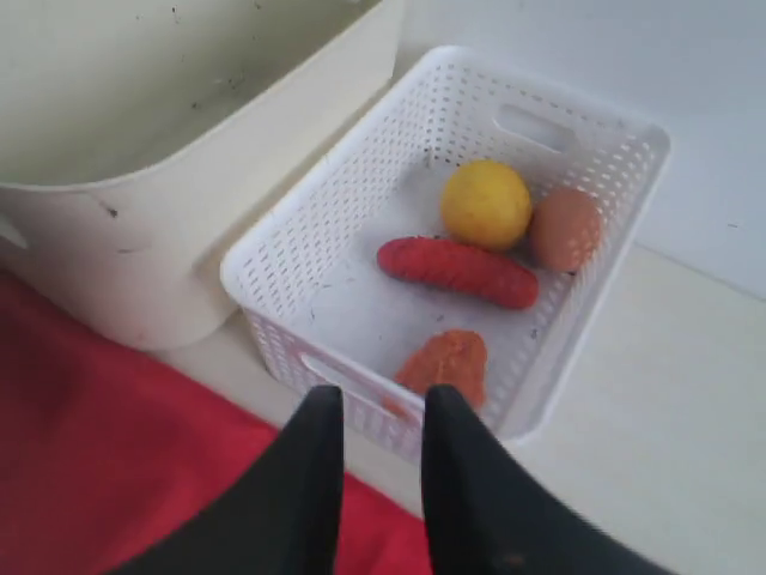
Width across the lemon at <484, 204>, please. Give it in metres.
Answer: 0.05 m.
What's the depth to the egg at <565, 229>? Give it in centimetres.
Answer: 34 cm.
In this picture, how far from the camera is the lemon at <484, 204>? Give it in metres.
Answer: 0.34 m.
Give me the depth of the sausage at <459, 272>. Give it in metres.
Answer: 0.33 m.
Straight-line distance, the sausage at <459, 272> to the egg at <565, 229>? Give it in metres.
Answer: 0.07 m.
